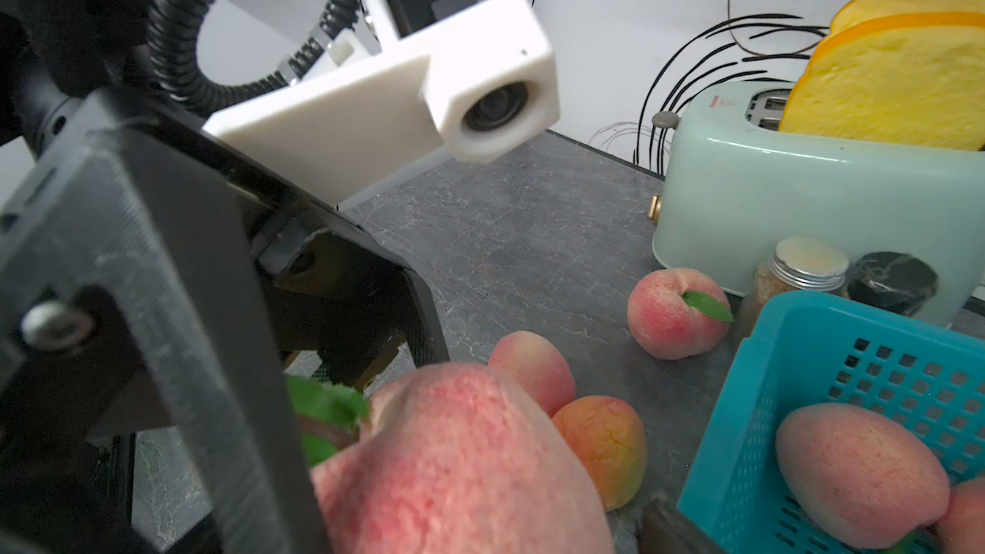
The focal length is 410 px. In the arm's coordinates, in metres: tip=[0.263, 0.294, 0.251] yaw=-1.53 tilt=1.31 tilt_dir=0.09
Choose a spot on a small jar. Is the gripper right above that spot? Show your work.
Small jar: pixel (802, 270)
Spot straight below the gripper: (446, 476)
Error right in the picture: about 0.225 m
Error up in the picture: about 0.166 m
Picture right, in the arm's axes = (cos(yaw), sin(yaw)) = (cos(-1.53), sin(-1.53)) = (0.041, -0.999)
Picture up, in the arm's axes = (-sin(yaw), cos(yaw)) = (0.999, 0.041)
Move = error right * picture right + error up * picture up = 0.225 * (0.041, -0.999) + 0.166 * (0.999, 0.041) = (0.175, -0.218) m
Target = tip + move = (0.263, 0.294) + (0.175, -0.218) = (0.438, 0.076) m
Length of the move = sqrt(0.175^2 + (-0.218)^2) = 0.280 m
Lined up (within 0.02 m)? 0.280 >= 0.02, so no
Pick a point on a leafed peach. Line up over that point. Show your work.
Leafed peach: pixel (673, 312)
Spot straight below the gripper: (446, 476)
Error right in the picture: about 0.154 m
Error up in the picture: about 0.182 m
Picture right, in the arm's axes = (cos(yaw), sin(yaw)) = (cos(-1.53), sin(-1.53)) = (0.041, -0.999)
Picture up, in the arm's axes = (-sin(yaw), cos(yaw)) = (0.999, 0.041)
Move = error right * picture right + error up * picture up = 0.154 * (0.041, -0.999) + 0.182 * (0.999, 0.041) = (0.188, -0.146) m
Target = tip + move = (0.263, 0.294) + (0.188, -0.146) = (0.451, 0.148) m
Length of the move = sqrt(0.188^2 + (-0.146)^2) = 0.238 m
Lined up before moving (within 0.02 m)? 0.238 >= 0.02, so no
